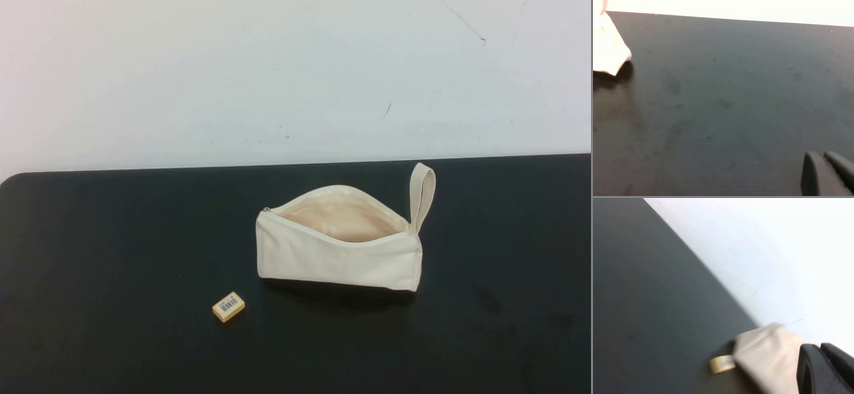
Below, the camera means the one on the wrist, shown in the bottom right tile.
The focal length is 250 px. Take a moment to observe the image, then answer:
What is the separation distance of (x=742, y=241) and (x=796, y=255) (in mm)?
134

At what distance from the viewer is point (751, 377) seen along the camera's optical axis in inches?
17.71

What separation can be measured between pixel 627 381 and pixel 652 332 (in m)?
0.08

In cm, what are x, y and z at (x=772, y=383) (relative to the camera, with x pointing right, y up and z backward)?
(9.7, -15.9, -47.0)

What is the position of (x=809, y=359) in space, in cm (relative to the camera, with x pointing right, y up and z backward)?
(3.4, -2.3, -9.6)

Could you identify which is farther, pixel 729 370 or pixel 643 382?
pixel 729 370

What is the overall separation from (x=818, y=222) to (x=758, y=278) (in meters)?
0.19

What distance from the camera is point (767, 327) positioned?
18.38 inches

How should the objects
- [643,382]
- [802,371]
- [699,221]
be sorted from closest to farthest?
[802,371] → [643,382] → [699,221]

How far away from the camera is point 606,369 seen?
0.24 metres

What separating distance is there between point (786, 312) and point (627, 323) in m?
0.47

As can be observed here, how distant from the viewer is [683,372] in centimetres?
32.3

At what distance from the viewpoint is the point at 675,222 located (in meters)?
0.58

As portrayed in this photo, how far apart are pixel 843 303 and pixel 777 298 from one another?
16.6 cm

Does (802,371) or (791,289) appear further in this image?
(791,289)

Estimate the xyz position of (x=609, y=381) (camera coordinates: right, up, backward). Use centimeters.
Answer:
(-10.6, -7.8, -23.4)

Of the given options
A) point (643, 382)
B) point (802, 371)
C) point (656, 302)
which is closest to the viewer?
point (802, 371)

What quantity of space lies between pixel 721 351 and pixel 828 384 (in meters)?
0.36

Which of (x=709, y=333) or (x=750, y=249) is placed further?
(x=750, y=249)

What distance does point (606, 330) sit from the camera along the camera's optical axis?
0.26 meters

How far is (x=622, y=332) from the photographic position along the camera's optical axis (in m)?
0.28

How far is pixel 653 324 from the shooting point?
0.33 metres

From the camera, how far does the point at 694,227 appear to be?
586 mm
